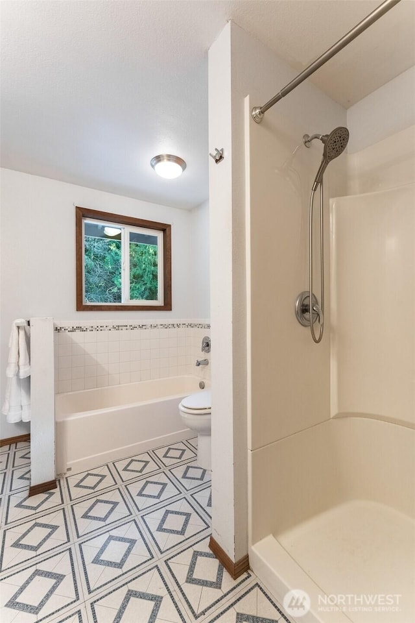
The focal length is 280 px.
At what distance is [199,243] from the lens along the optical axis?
314 centimetres

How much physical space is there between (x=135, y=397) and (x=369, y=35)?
3.05 meters

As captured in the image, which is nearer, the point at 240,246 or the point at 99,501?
the point at 240,246

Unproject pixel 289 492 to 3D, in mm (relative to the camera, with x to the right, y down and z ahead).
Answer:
(384, 850, 1298)

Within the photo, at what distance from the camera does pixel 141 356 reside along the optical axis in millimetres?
2936

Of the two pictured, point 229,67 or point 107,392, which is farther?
point 107,392

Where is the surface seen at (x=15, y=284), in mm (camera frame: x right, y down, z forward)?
(-1646, -231, 2379)

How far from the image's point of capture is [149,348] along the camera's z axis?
2.98 metres

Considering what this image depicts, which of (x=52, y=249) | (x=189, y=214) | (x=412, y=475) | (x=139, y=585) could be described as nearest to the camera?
(x=139, y=585)

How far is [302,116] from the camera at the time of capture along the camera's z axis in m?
1.44

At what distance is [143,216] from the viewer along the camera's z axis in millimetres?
3012

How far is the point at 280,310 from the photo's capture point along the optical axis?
50.7 inches

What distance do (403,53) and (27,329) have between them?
269 cm

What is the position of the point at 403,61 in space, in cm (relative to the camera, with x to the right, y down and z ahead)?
(98, -124, 138)

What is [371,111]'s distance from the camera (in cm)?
159

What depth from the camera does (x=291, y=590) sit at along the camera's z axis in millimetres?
991

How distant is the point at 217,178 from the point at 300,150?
493 mm

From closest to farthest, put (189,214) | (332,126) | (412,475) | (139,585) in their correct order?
1. (139,585)
2. (412,475)
3. (332,126)
4. (189,214)

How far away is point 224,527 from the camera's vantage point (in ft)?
3.95

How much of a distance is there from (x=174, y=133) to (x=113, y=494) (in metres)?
2.38

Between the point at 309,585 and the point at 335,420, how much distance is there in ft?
2.38

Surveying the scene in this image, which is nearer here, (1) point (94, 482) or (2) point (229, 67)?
(2) point (229, 67)

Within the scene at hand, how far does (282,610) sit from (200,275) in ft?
8.58
